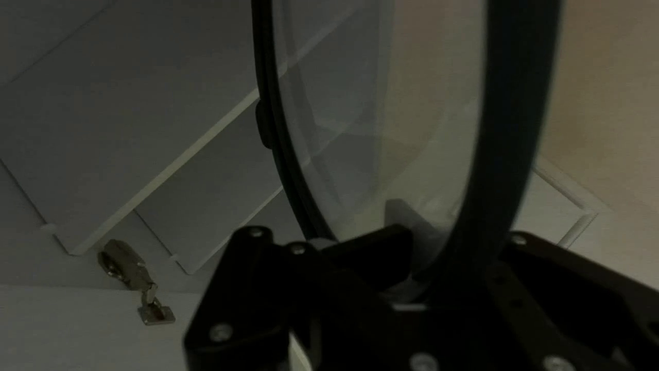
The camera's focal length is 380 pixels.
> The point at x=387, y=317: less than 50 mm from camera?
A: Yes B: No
B
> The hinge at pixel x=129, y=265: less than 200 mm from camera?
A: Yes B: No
B
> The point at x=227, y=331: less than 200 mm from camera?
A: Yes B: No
A
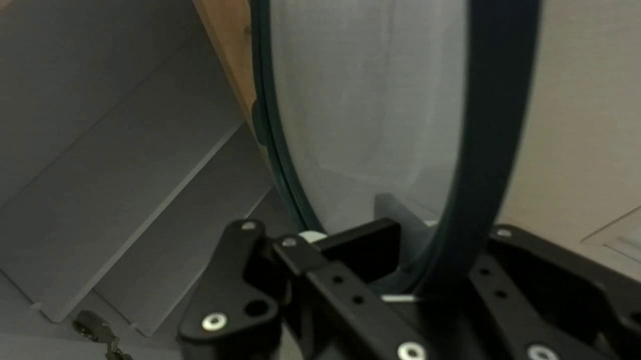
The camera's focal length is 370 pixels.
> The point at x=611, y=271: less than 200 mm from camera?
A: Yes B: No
A
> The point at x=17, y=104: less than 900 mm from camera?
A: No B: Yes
B
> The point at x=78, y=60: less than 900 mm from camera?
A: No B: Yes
B
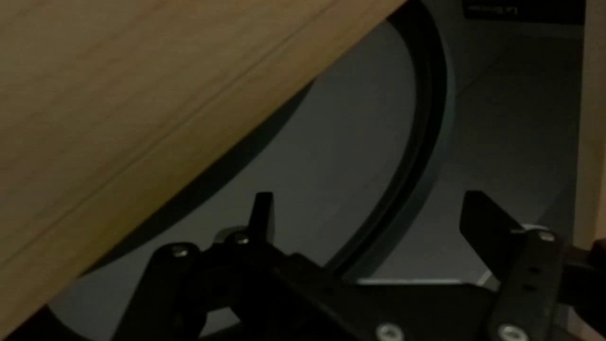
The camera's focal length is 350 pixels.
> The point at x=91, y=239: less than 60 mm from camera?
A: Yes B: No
B
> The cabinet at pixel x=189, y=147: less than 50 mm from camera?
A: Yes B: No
B
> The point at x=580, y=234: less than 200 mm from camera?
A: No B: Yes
A
